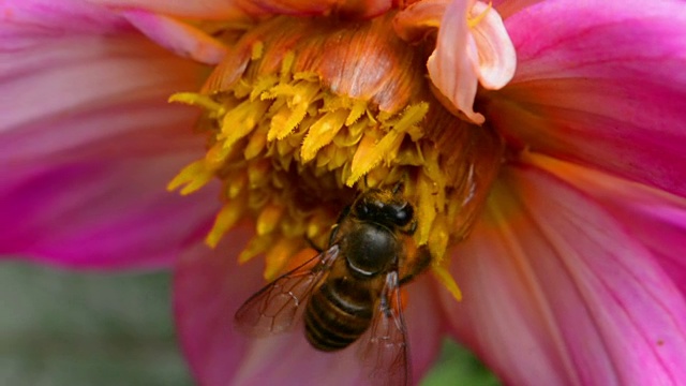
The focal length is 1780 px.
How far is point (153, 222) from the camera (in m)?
0.14
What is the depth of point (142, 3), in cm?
12.1
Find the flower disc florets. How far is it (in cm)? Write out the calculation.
Location: (333, 136)
Endpoints: (173, 98), (497, 159)
Size in pixels = sqrt((497 - 173)^2 + (159 - 98)^2) = 330 px
Physical size ≈ 2.3 cm
Depth = focal length * physical size / size in pixels = 1780 * 2.3 / 330 = 12.4 cm
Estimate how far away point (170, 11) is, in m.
0.12
